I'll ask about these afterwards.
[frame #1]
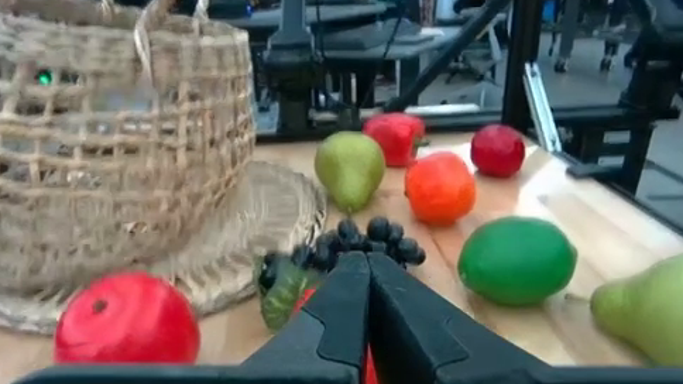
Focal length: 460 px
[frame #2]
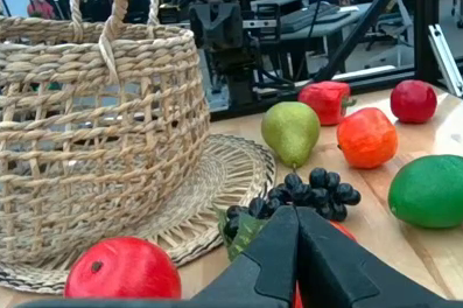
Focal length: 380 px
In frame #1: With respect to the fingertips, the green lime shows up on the right side of the frame.
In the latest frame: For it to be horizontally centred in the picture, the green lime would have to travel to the left.
